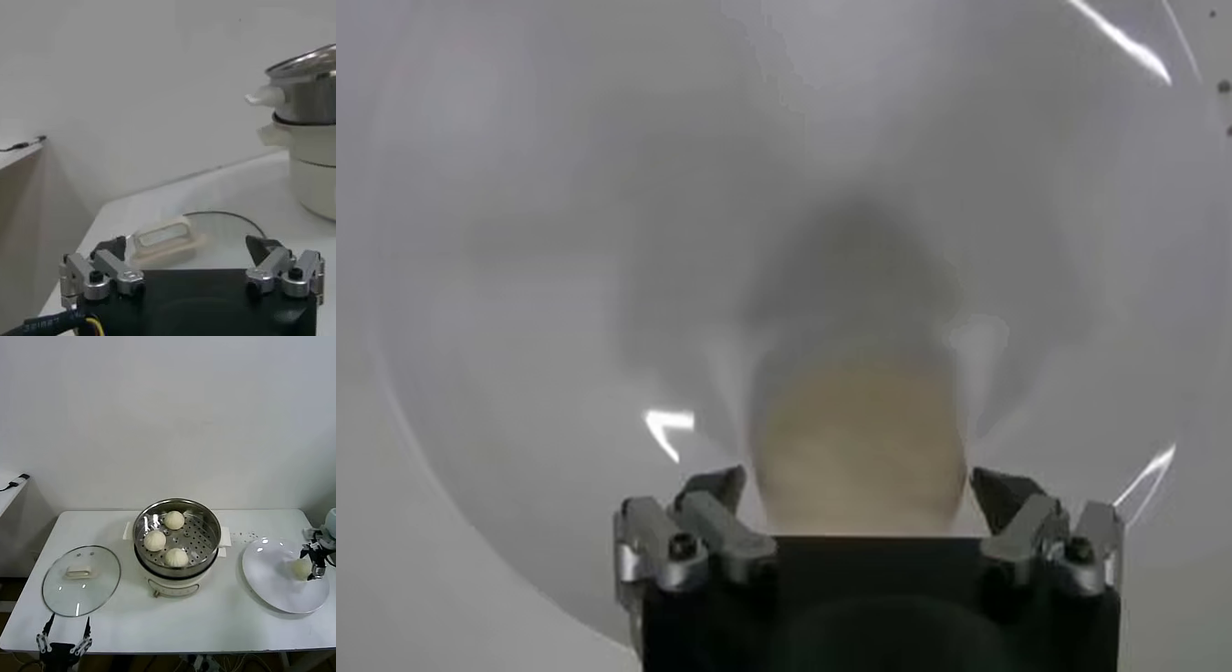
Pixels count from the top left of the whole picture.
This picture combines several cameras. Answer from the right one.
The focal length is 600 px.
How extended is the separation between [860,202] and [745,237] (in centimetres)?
4.8

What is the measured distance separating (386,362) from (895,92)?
22.6 cm

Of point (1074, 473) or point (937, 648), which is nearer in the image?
point (937, 648)

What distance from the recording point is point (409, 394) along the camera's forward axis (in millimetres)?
227

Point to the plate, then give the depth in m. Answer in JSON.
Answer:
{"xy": [514, 274], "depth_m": 0.233}

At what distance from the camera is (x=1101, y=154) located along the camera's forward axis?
233 millimetres

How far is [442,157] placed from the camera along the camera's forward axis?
0.722ft

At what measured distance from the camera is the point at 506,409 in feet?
0.773

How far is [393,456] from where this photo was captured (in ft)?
0.816

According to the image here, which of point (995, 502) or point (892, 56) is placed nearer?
point (995, 502)

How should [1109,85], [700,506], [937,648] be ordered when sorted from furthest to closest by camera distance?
[1109,85], [700,506], [937,648]

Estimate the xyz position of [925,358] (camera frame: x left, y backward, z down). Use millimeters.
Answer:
(-59, -243, 9)

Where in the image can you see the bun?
(853, 429)

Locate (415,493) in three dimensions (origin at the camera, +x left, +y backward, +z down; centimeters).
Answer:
(14.7, -25.0, 6.3)

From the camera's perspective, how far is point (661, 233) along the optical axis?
0.237 m

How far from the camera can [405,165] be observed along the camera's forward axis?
218mm

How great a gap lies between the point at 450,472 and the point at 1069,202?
0.263m

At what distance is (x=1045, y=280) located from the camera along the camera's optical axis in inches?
9.49

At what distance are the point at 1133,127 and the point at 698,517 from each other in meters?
0.222
